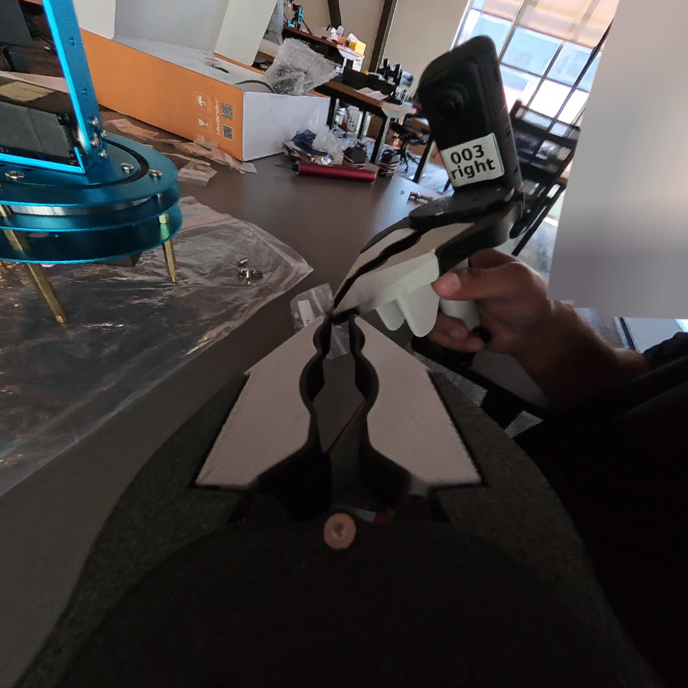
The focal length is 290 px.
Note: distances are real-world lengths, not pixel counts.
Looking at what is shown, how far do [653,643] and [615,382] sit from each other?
18.7 cm

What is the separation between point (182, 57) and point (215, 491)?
813mm

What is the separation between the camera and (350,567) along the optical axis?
47mm

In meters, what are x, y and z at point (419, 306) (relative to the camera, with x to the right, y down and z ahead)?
(0.047, -0.023, 0.179)

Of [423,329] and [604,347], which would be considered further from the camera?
[604,347]

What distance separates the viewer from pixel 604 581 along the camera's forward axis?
6.05 inches

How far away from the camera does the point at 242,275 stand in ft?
0.816

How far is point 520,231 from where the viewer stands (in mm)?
1851

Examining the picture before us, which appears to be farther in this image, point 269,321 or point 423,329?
point 269,321

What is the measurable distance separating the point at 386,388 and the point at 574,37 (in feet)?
21.625

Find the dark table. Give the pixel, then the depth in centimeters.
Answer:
[327,216], 38.6 centimeters

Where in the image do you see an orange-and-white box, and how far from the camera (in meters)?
(208, 100), 0.404 meters

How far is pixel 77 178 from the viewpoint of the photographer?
5.73 inches

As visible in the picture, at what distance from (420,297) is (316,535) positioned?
15.0 centimetres

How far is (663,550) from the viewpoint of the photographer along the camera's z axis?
0.144 metres

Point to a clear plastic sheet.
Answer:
(149, 320)

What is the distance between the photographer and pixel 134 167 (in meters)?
0.170

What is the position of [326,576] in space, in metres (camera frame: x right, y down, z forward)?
(-0.003, 0.037, 0.046)

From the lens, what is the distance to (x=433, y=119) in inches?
7.61

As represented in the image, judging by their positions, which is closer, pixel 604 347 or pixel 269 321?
pixel 269 321
